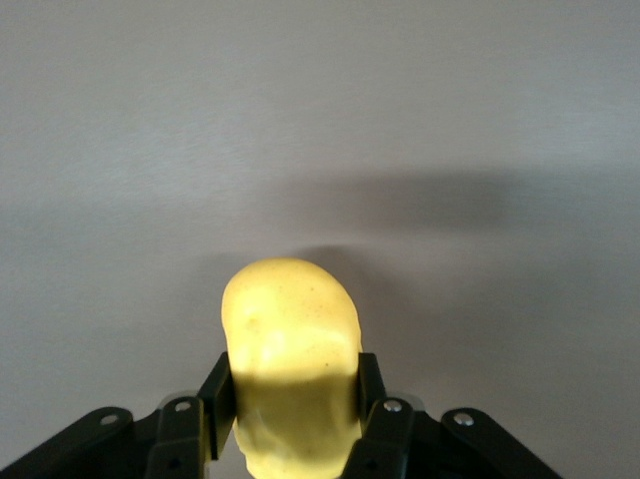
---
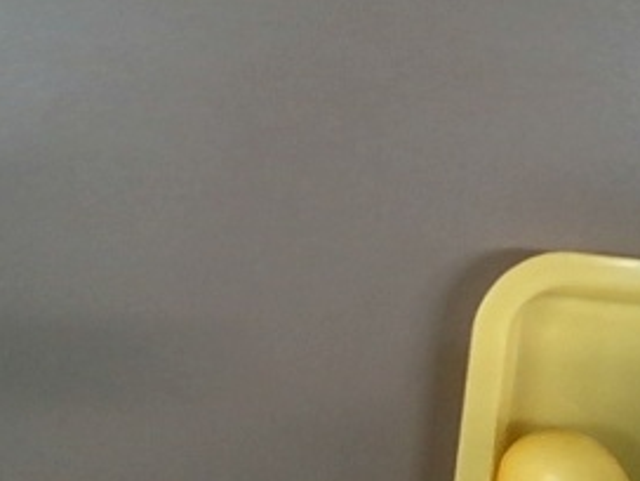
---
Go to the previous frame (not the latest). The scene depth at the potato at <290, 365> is 13.3 cm.
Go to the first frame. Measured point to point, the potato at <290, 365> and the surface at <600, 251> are 16.2 cm apart.
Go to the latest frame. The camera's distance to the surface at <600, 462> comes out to 36.9 cm.
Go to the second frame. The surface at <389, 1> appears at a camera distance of 37.7 cm.
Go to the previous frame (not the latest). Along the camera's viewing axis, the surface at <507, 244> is 19.1 cm out.
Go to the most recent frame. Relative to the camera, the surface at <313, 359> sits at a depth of 40.1 cm.
